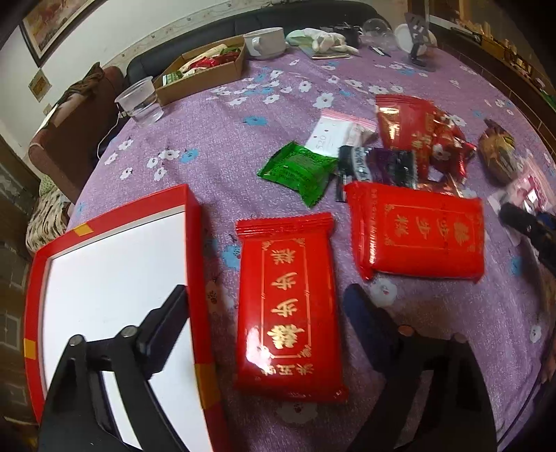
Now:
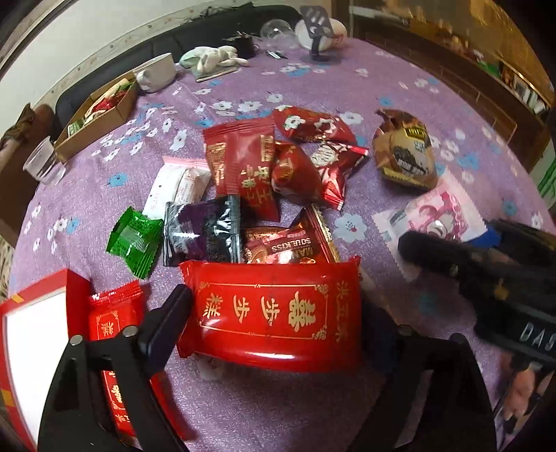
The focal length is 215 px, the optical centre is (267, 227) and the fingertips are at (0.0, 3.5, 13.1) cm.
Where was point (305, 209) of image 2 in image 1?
[446, 175]
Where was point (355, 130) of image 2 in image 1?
[462, 131]
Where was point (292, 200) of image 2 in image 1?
[438, 167]
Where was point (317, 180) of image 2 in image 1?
[457, 156]
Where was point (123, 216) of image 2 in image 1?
[285, 147]
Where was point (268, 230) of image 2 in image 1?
[428, 182]
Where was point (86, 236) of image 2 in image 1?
[214, 165]
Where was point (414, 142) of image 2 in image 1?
[509, 147]
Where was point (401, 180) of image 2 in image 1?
[502, 172]
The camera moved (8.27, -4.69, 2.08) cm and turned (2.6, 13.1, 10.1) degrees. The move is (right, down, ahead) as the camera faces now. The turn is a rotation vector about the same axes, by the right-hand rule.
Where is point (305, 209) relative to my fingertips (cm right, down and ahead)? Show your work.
Same point in image 1: (446, 175)
Lens distortion: too large to triangulate
Estimated depth ≈ 13.7 cm
Right of the camera = (x − centre x) × depth ÷ focal length = (305 − 267) × 13.7 ÷ 215 = 2.4 cm
Down from the camera = (y − centre y) × depth ÷ focal length = (209 − 227) × 13.7 ÷ 215 = -1.1 cm
From the fingertips = (right, down, depth) − fingertips = (2.4, -1.1, 13.7) − (0.0, 3.5, 13.1) = (2.4, -4.6, 0.6) cm
Between the fingers? no
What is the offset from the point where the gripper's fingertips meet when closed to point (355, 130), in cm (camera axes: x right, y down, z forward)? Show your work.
Same point in image 1: (462, 131)
Lens distortion: too large to triangulate
Estimated depth ≈ 18.7 cm
Right of the camera ≈ 8.9 cm
Down from the camera ≈ -9.8 cm
From the fingertips = (right, down, depth) − fingertips = (8.9, -9.8, 18.7) − (0.0, 3.5, 13.1) = (8.9, -13.3, 5.6) cm
Between the fingers? no
